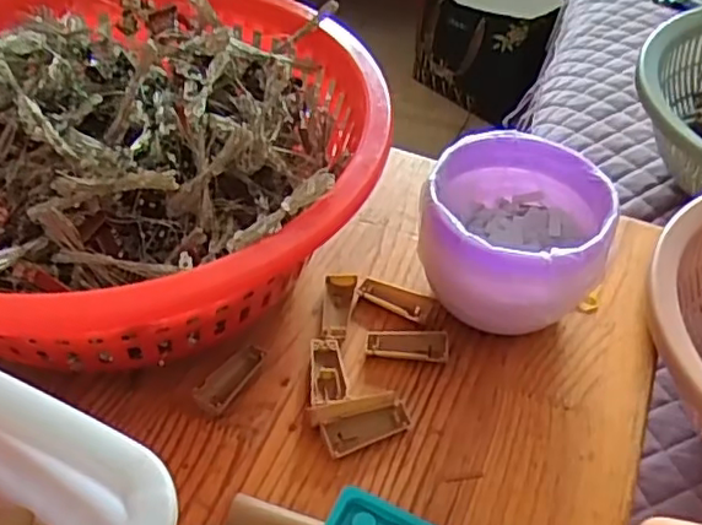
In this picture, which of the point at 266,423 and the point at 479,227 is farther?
the point at 479,227

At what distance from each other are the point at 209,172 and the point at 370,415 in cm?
16.5

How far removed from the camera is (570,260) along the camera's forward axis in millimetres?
390

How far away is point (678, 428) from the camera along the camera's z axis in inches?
20.76

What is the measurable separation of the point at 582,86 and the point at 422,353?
1.797 ft

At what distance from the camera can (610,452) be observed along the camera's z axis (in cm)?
40.3

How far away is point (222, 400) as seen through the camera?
16.32 inches

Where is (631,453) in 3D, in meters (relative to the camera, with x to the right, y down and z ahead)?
(0.156, 0.106, 0.404)

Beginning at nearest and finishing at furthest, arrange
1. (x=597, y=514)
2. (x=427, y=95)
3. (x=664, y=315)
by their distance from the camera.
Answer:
(x=597, y=514) → (x=664, y=315) → (x=427, y=95)

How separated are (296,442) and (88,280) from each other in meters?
0.143

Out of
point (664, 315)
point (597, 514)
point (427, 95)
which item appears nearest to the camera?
point (597, 514)

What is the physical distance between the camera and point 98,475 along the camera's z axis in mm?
269

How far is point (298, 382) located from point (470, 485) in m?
0.115

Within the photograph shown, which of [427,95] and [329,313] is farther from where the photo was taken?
[427,95]

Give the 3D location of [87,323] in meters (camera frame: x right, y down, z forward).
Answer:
(-0.114, 0.026, 0.314)

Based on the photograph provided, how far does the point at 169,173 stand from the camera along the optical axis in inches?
16.11

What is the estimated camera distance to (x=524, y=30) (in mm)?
1390

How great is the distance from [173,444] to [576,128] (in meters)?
0.589

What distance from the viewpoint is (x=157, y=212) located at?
41.9cm

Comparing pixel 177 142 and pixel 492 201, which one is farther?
pixel 492 201

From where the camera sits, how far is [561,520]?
375mm

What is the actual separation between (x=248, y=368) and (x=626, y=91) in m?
0.605

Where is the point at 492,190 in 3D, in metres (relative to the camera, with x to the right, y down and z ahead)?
(0.094, -0.048, 0.483)
